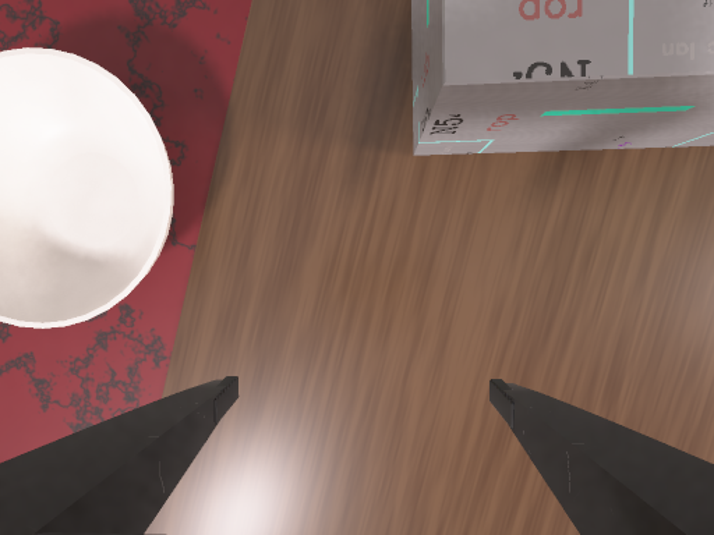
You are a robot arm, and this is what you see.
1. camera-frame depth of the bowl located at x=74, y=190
Estimated at 231 millimetres.
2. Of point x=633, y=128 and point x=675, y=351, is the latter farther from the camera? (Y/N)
Y
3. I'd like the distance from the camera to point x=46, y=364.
Approximately 242 millimetres.
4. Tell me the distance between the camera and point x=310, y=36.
Maybe 224 millimetres.
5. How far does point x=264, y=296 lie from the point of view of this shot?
I'd estimate 233 millimetres.
